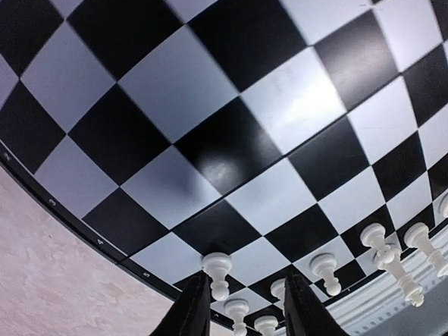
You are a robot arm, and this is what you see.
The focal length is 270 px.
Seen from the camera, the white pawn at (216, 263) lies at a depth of 5.0in.
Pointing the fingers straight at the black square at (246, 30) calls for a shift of 0.0in to the right and 3.4in up.
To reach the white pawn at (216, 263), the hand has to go left.
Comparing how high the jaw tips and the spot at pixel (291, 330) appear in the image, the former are higher.
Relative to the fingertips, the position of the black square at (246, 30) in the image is higher.
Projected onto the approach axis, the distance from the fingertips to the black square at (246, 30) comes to 1.3in.
